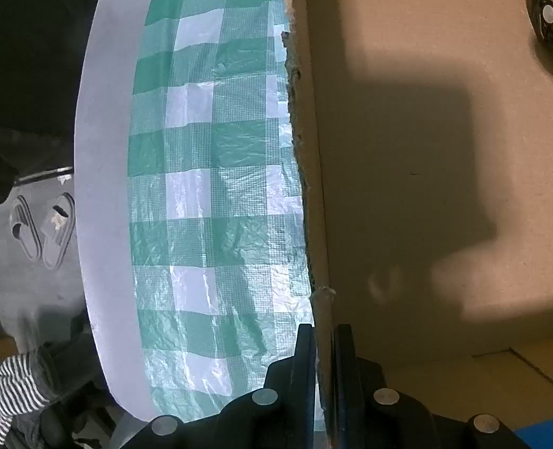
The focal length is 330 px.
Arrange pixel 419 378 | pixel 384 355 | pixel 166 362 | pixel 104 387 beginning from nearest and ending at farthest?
1. pixel 419 378
2. pixel 384 355
3. pixel 166 362
4. pixel 104 387

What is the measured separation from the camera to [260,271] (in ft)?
0.642

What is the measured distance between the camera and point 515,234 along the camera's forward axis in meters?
0.170

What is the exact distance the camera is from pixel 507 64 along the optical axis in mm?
166

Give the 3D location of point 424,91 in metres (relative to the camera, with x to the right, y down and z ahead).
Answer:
(0.090, -0.085, 0.177)

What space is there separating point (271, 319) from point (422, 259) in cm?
10.0

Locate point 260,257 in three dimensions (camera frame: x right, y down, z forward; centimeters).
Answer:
(-1.0, 1.9, 19.5)

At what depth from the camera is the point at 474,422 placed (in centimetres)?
5.6

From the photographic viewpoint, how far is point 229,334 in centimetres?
19.9

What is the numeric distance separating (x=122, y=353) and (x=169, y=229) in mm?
106

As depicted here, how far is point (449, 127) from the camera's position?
17.5 cm

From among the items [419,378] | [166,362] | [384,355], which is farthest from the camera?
[166,362]

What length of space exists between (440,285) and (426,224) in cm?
4.0

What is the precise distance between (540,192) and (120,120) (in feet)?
0.975

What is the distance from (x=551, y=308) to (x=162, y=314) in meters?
0.277

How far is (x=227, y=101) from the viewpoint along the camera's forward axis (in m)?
0.196

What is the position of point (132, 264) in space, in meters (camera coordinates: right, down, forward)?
(-0.100, 0.026, 0.209)

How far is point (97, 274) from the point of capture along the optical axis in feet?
0.704

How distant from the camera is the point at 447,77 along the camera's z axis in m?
0.174

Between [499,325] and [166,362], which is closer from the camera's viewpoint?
[499,325]

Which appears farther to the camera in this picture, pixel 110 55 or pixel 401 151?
pixel 110 55

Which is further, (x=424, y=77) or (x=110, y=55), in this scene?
(x=110, y=55)

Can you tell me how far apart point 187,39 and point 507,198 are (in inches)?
9.55
